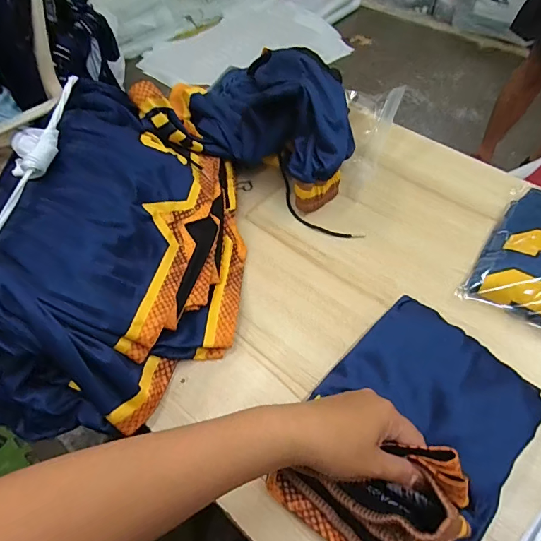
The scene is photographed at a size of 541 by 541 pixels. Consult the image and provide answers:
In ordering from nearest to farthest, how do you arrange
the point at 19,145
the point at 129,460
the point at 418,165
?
the point at 129,460
the point at 19,145
the point at 418,165

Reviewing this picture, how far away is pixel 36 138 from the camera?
48.1 centimetres

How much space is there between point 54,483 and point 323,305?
341 mm

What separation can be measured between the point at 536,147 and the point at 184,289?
6.301 feet

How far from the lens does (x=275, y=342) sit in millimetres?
484

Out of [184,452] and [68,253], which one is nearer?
[184,452]

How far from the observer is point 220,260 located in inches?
20.86

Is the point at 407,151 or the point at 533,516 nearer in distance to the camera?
the point at 533,516

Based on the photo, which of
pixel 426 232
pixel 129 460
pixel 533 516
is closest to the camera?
pixel 129 460

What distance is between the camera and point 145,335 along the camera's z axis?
1.391 feet

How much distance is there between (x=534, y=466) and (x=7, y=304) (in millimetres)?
520

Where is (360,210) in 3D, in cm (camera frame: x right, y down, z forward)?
(13.2, -8.7, 59.5)

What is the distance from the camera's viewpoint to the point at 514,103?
1.448m

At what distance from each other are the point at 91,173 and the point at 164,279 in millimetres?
158

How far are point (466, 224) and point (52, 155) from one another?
538mm

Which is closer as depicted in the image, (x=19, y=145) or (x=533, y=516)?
(x=533, y=516)

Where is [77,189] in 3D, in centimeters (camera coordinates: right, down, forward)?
(-22.3, -9.3, 46.9)

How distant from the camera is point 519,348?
18.21 inches

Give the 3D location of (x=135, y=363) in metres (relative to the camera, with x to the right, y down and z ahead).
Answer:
(-0.144, 0.099, 0.433)

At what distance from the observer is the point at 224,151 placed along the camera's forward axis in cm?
62.1

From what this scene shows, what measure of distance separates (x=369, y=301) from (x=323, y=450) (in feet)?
0.797

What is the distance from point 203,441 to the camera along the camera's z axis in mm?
279

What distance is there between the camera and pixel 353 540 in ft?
1.159
